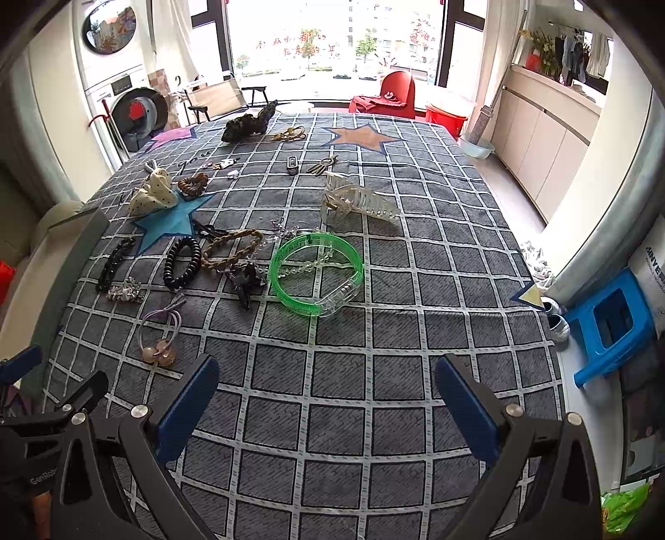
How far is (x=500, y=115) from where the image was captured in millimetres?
1281

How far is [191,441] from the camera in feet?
0.453

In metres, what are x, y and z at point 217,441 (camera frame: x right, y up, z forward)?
(-0.073, -0.108, 0.140)

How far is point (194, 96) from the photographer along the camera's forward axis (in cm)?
118.8

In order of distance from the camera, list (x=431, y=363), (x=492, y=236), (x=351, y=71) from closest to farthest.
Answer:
1. (x=431, y=363)
2. (x=492, y=236)
3. (x=351, y=71)

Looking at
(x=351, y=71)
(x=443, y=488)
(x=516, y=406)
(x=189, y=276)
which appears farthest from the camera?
(x=351, y=71)

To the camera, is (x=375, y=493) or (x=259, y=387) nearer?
(x=375, y=493)

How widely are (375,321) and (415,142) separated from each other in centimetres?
37.6

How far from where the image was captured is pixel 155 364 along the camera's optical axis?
6.72 inches

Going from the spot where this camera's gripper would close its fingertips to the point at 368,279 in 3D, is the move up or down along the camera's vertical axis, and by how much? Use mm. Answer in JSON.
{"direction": "up", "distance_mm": 40}

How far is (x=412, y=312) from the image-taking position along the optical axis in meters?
0.197

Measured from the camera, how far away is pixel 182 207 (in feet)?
0.948

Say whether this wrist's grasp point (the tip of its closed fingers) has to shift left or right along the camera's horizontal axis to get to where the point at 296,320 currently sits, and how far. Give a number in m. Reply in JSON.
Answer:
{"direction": "left", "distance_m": 0.023}

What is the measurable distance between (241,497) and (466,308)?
0.753 ft

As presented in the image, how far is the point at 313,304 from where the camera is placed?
0.613 ft

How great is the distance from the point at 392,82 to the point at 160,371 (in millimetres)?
1925

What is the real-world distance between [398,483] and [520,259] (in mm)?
261

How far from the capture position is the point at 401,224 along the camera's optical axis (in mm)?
258

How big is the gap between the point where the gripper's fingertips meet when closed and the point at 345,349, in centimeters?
5.5

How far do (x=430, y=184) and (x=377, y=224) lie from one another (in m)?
0.123

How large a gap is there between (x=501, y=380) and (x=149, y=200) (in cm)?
41.3

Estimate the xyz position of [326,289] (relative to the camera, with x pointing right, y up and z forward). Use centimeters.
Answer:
(0.1, -0.5, 21.0)

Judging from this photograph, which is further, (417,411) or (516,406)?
(417,411)

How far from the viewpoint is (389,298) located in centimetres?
20.7

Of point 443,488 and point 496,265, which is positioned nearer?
point 443,488

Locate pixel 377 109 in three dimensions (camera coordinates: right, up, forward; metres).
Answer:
(0.319, 1.068, 1.273)

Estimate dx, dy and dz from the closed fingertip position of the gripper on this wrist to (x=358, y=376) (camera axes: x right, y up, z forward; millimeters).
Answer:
(22, -28, 40)
